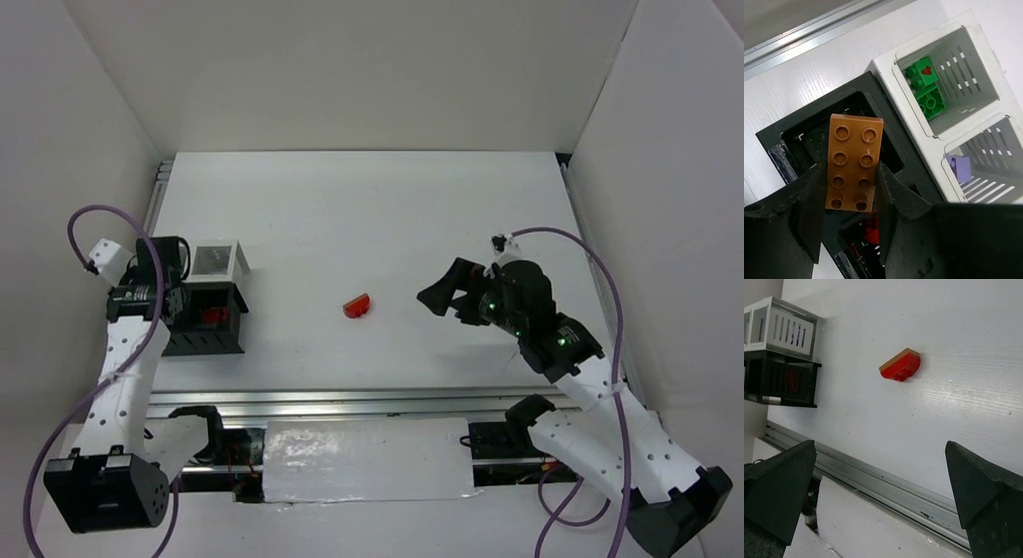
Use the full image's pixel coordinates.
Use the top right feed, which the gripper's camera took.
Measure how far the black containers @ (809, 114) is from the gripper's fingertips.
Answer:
2.4 in
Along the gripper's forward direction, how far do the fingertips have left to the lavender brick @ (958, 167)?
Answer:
2.9 in
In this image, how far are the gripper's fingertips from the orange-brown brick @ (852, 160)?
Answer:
0.4 in
